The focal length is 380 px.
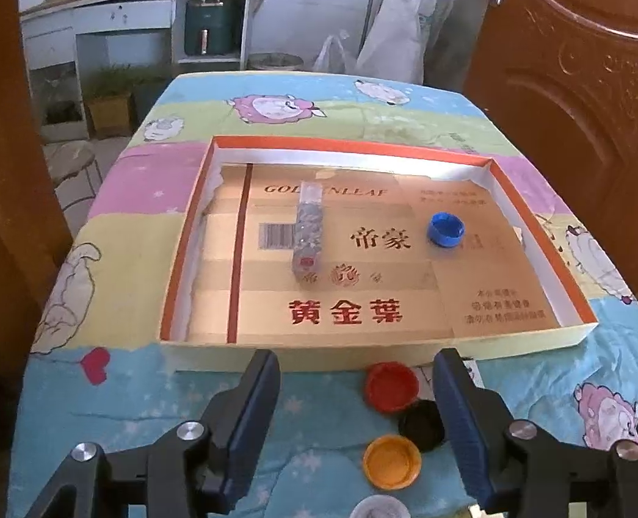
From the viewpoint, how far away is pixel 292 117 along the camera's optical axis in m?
0.460

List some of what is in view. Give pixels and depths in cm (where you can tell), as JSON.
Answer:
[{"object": "blue bottle cap", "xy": [445, 229], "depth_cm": 30.7}, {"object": "long clear packet", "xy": [308, 231]}, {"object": "shallow orange-rimmed box", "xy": [569, 298], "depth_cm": 25.3}, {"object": "kitchen counter", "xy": [136, 11], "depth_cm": 119.4}]

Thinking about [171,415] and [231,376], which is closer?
[171,415]

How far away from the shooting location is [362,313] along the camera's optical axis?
0.249 m

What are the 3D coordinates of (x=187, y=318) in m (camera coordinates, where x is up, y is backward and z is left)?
(-0.038, -0.232, 0.086)

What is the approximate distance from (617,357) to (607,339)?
0.064ft

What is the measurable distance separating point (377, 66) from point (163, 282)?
1.427 meters

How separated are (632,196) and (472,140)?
340 mm

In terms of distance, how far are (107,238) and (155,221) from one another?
4.4 cm

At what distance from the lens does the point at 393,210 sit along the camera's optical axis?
0.327 meters

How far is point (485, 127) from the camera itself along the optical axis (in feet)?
1.755

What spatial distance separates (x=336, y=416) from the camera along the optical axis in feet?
0.651

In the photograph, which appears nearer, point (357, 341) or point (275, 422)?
point (275, 422)

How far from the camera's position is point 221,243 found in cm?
27.8

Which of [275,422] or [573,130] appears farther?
[573,130]

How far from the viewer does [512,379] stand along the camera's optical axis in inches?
8.59

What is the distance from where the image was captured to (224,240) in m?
0.281

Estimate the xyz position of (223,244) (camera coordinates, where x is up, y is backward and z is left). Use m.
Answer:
(0.011, -0.278, 0.073)
